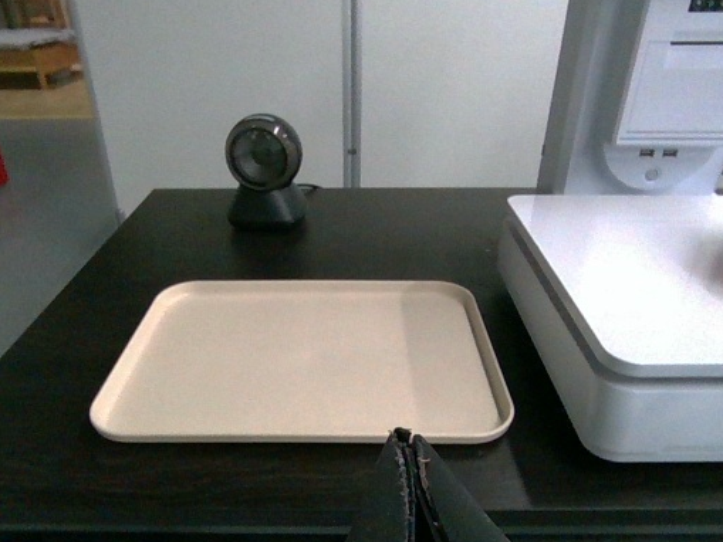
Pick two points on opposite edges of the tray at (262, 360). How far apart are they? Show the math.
Real size ~ 30.3 cm
Edges: (118, 360), (496, 362)
Apparent size = sqrt((496 - 118)**2 + (362 - 360)**2) = 378 px
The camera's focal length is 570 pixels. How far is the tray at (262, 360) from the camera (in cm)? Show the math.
Distance from the camera = focal length * real size / apparent size = 570 * 30.3 / 378 = 45.7 cm
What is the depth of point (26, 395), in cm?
44.2
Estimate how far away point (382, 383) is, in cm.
44.7
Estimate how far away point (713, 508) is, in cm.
34.2
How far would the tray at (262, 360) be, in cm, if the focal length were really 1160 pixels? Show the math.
Distance from the camera = focal length * real size / apparent size = 1160 * 30.3 / 378 = 93.0 cm
